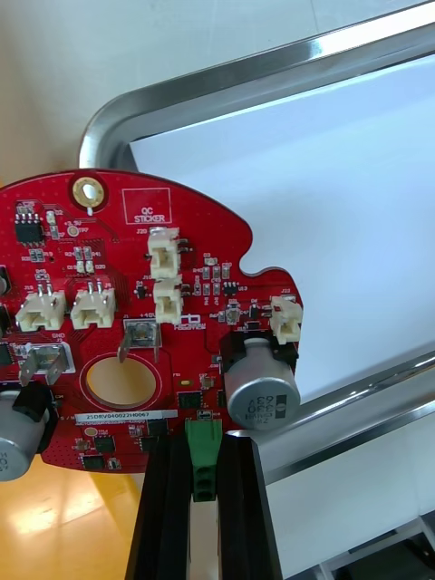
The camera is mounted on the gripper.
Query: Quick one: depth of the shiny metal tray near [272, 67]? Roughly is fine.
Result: Depth: 19 centimetres.
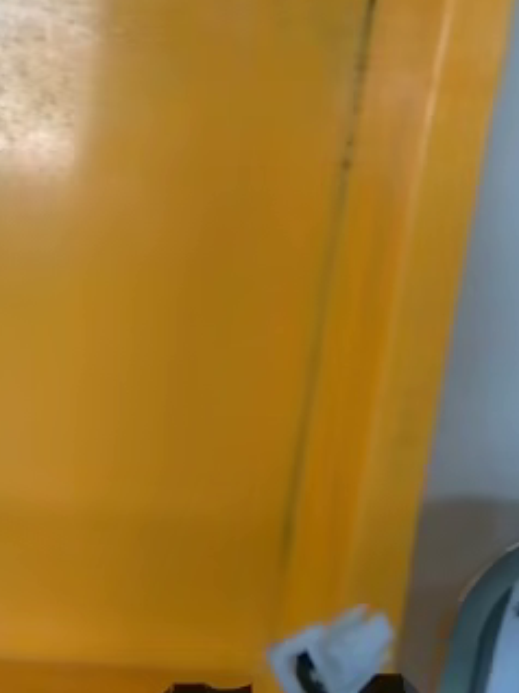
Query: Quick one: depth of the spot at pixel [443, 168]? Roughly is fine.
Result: Depth: 20 centimetres.
